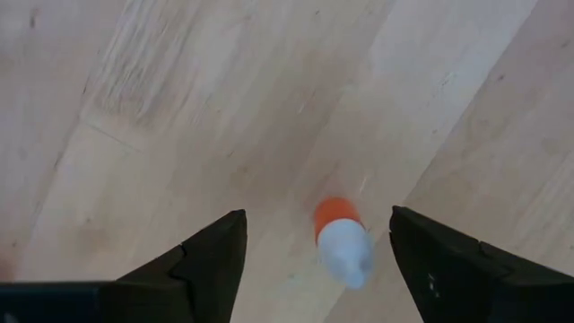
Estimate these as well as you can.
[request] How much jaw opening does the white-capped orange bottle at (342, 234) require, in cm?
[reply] 1.8 cm
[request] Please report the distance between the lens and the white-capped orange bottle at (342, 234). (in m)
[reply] 0.101 m
